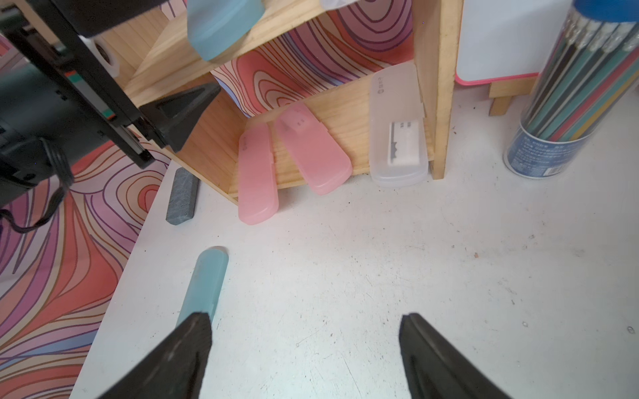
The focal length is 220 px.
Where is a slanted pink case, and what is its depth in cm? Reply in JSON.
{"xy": [311, 148], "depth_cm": 38.9}
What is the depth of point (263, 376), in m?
0.336
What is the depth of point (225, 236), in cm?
50.3
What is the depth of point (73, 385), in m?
0.524
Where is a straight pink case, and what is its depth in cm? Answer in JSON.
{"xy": [257, 173], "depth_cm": 42.4}
